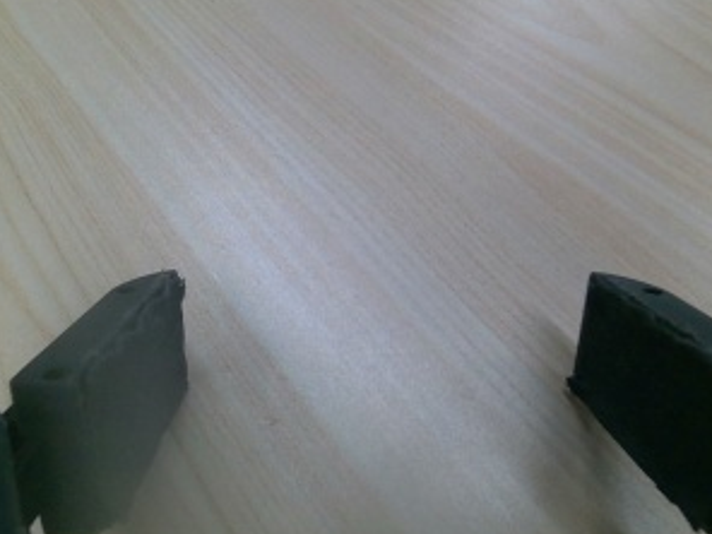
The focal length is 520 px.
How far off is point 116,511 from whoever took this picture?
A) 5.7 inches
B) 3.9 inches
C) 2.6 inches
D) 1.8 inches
C)

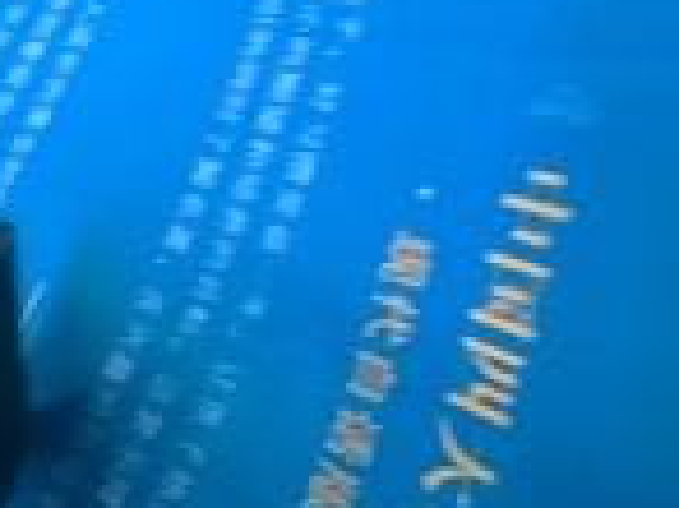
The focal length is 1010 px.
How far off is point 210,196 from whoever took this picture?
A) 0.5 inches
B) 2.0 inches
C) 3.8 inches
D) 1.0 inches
C)

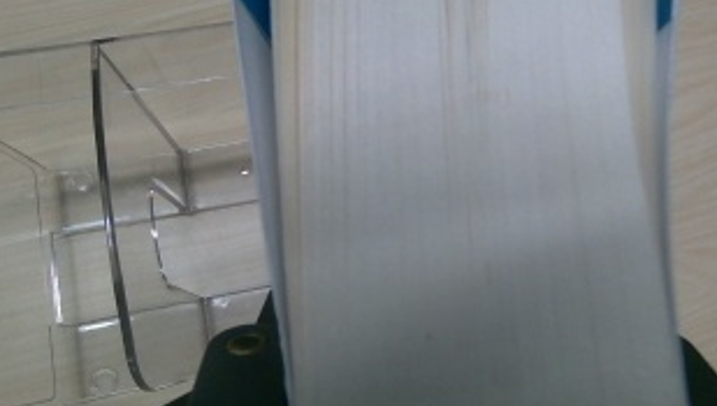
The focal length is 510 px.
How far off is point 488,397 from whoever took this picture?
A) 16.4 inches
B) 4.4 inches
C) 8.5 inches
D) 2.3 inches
D)

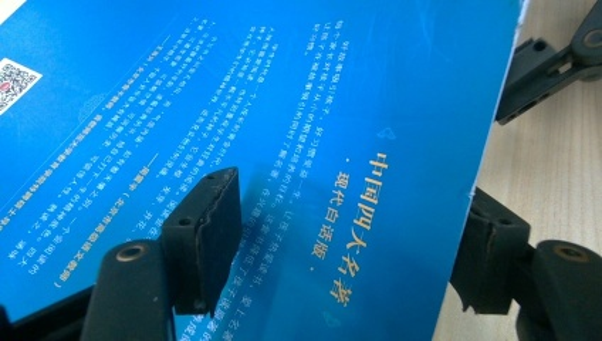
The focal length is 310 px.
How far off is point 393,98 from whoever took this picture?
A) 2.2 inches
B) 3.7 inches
B)

